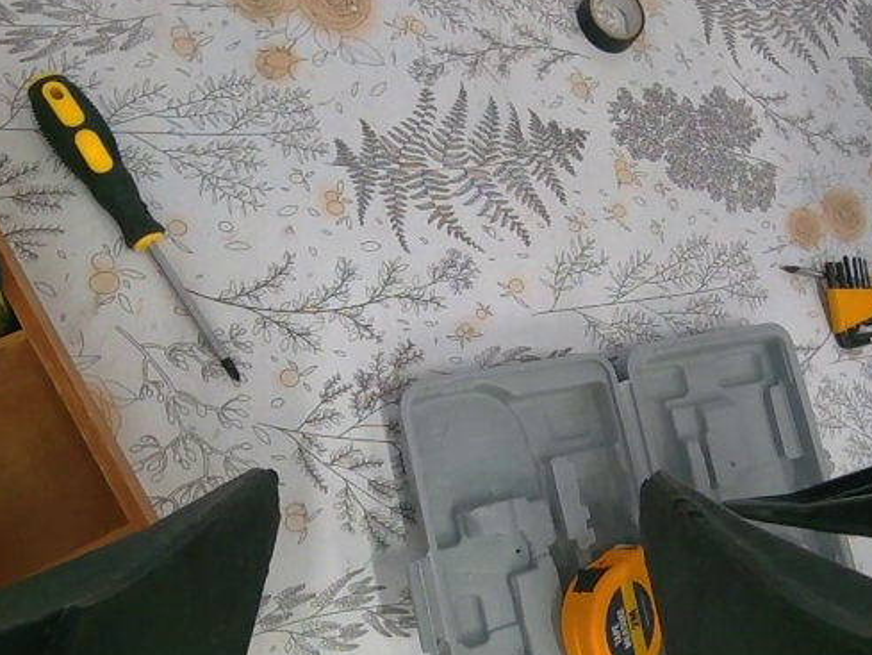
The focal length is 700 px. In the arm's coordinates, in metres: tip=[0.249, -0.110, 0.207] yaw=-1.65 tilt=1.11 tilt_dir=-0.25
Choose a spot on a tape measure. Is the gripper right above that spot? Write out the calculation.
Tape measure: pixel (608, 621)
Spot straight below the gripper: (324, 515)
Gap right in the picture ≈ 0.129 m
Gap up in the picture ≈ -0.049 m
Picture right, in the arm's axes = (cos(yaw), sin(yaw)) = (cos(-1.65), sin(-1.65)) = (-0.079, -0.997)
Picture up, in the arm's axes = (-sin(yaw), cos(yaw)) = (0.997, -0.079)
Move = gap right × picture right + gap up × picture up = 0.129 × (-0.079, -0.997) + (-0.049) × (0.997, -0.079) = (-0.059, -0.125) m
Target = tip + move = (0.249, -0.110) + (-0.059, -0.125) = (0.190, -0.235) m
Length of the move = √((-0.059)² + (-0.125)²) = 0.138 m
Lined up (within 0.02 m)? 0.138 ≥ 0.02, so no
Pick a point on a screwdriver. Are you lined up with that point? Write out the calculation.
Screwdriver: pixel (70, 122)
Spot straight below the gripper: (324, 515)
Gap right in the picture ≈ -0.123 m
Gap up in the picture ≈ 0.166 m
Picture right, in the arm's axes = (cos(yaw), sin(yaw)) = (cos(-1.65), sin(-1.65)) = (-0.079, -0.997)
Picture up, in the arm's axes = (-sin(yaw), cos(yaw)) = (0.997, -0.079)
Move = gap right × picture right + gap up × picture up = -0.123 × (-0.079, -0.997) + 0.166 × (0.997, -0.079) = (0.175, 0.110) m
Target = tip + move = (0.249, -0.110) + (0.175, 0.110) = (0.424, 0.000) m
Length of the move = √(0.175² + 0.110²) = 0.207 m
Lined up (within 0.02 m)? 0.207 ≥ 0.02, so no
